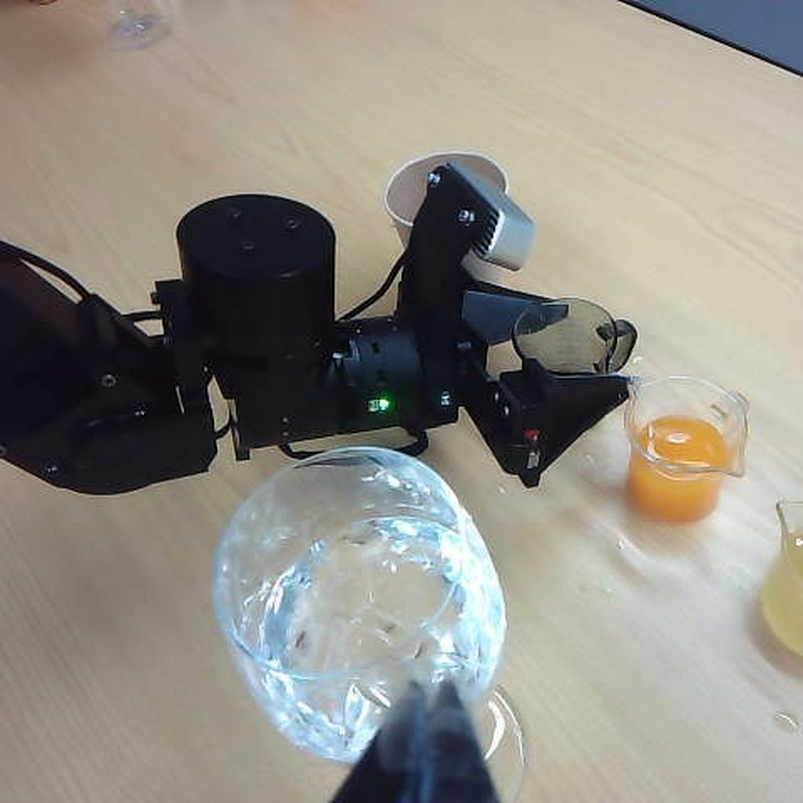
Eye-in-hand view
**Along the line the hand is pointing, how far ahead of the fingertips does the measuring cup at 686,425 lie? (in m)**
Close to 0.274 m.

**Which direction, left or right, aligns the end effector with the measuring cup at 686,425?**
I'm going with right.

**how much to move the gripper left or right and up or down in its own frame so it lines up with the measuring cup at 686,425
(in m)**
You'd move 0.099 m right and 0.140 m down.

